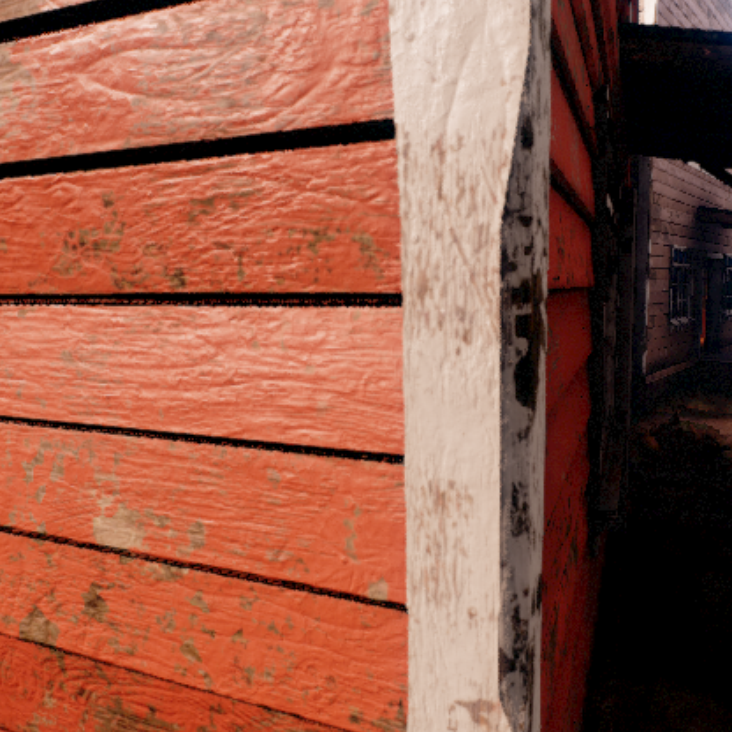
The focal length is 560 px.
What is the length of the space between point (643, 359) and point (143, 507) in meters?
9.83

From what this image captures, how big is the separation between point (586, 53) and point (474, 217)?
3.75 feet

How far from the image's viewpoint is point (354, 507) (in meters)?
0.81

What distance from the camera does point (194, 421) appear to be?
35.7 inches

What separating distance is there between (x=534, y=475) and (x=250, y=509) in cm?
43

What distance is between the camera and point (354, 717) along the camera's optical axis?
848mm

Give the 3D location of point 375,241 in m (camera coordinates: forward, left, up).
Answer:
(0.73, -0.02, 0.16)

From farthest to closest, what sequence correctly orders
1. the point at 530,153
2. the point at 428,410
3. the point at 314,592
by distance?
the point at 314,592 → the point at 428,410 → the point at 530,153

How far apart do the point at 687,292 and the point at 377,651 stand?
485 inches

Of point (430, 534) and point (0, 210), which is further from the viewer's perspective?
point (0, 210)

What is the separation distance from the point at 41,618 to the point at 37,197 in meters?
0.76

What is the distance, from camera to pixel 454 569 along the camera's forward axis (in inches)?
28.6

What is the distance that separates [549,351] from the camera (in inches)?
39.7

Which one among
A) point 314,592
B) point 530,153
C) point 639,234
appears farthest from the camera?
point 639,234

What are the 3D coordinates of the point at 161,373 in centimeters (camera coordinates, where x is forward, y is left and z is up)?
(93, 31, -1)

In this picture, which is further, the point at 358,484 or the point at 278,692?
the point at 278,692

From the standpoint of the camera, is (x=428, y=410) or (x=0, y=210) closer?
(x=428, y=410)

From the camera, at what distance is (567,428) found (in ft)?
4.27

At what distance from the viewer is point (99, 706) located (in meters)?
1.11

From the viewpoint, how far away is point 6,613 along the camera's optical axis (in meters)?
1.18

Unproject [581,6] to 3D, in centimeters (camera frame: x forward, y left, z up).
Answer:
(122, -50, 83)

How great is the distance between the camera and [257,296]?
2.71ft

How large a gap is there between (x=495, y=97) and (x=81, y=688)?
4.02 feet
